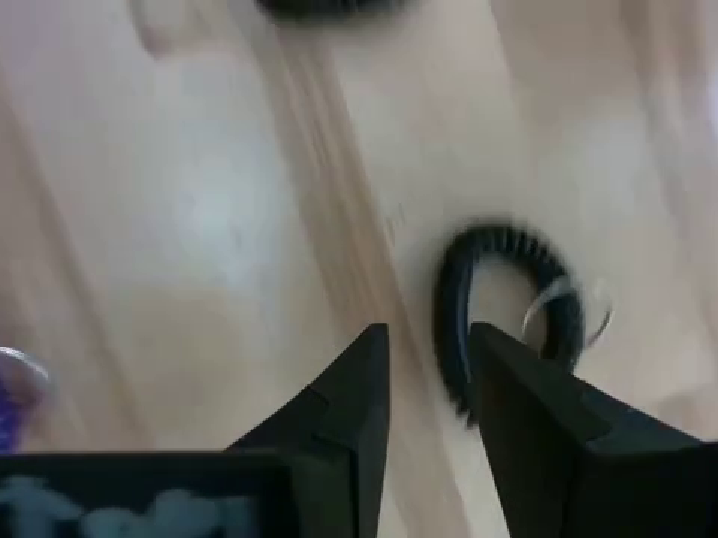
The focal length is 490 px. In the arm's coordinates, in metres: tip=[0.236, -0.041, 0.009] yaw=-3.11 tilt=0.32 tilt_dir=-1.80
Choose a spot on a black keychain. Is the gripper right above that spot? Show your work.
Black keychain: pixel (492, 301)
Going straight down, the gripper lands at: (425, 334)
Gap right in the picture ≈ 0.018 m
Gap up in the picture ≈ 0.009 m
Picture right, in the arm's axes = (cos(yaw), sin(yaw)) = (cos(-3.11), sin(-3.11)) = (-1.000, -0.032)
Picture up, in the arm's axes = (-sin(yaw), cos(yaw)) = (0.032, -1.000)
Move = gap right * picture right + gap up * picture up = 0.018 * (-1.000, -0.032) + 0.009 * (0.032, -1.000) = (-0.018, -0.010) m
Target = tip + move = (0.236, -0.041) + (-0.018, -0.010) = (0.218, -0.051) m
Distance to move = sqrt((-0.018)^2 + (-0.010)^2) = 0.021 m
Lined up (within 0.02 m)? 0.021 >= 0.02, so no
